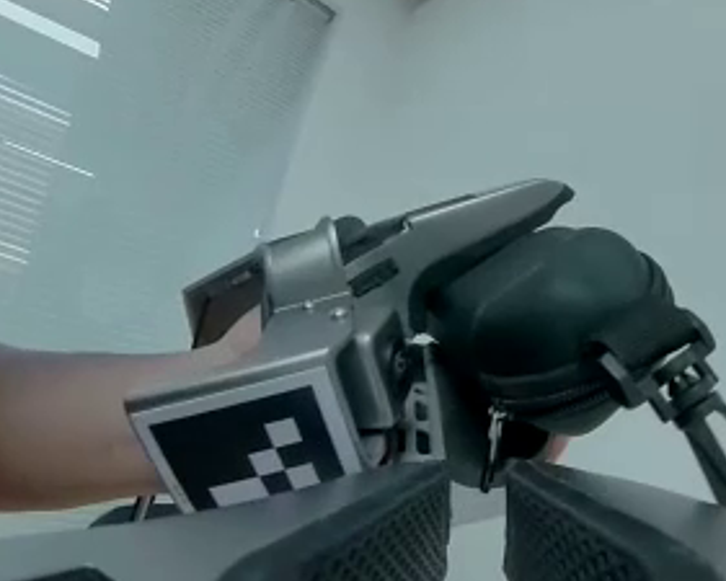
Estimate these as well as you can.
1. Am I right that point (337, 277) is closer to the camera than point (520, 78), or not?
Options: Yes | No
Yes
2. Say how far point (613, 65) is from point (474, 104).
Options: 6 centimeters | 22 centimeters | 40 centimeters | 12 centimeters
40 centimeters
3. distance camera point (130, 285)
Options: 201 centimeters | 141 centimeters | 99 centimeters
99 centimeters
4. What's the 3D distance point (130, 285) to point (520, 78)?
Options: 111 centimeters | 239 centimeters
111 centimeters
5. Need to know the nearer one: point (613, 65) or point (660, 68).
Options: point (660, 68) | point (613, 65)
point (660, 68)
6. Work out how far point (474, 104) is from the camera's viewpoint.
Options: 141 centimeters | 96 centimeters
96 centimeters
